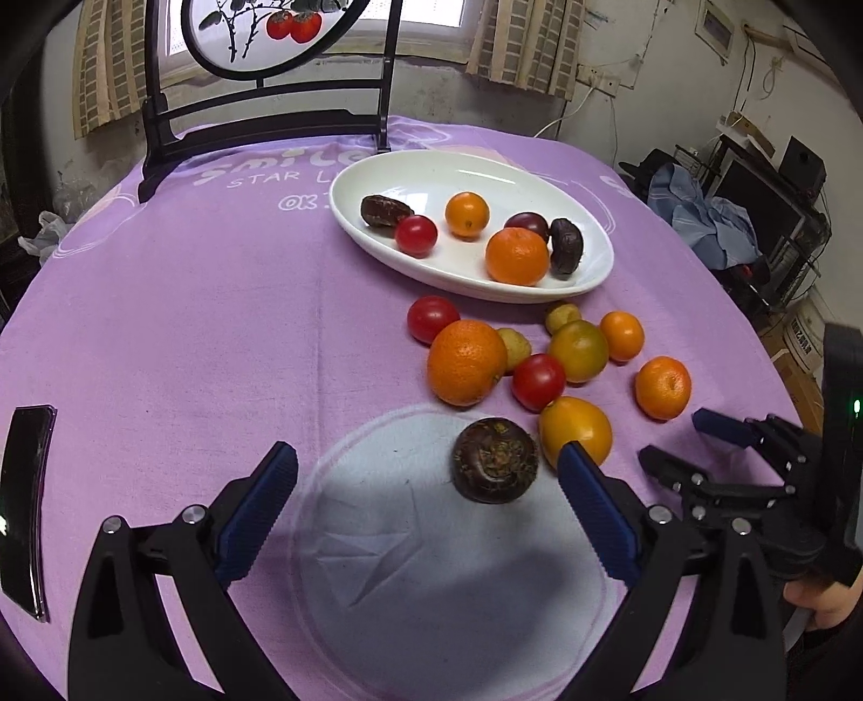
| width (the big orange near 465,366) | 0.036 metres |
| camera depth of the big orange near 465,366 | 0.151 metres |
